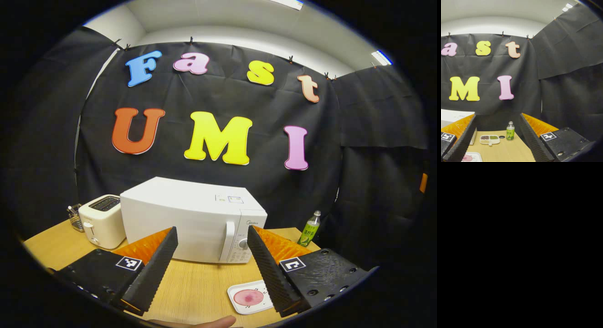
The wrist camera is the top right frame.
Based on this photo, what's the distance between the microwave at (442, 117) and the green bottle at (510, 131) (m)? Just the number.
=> 0.522
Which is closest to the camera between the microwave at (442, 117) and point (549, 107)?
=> microwave at (442, 117)
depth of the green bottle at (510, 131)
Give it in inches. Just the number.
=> 21.5
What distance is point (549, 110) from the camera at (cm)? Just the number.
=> 90.5
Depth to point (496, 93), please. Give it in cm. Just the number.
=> 88.4
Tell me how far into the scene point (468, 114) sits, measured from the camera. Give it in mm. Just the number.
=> 553
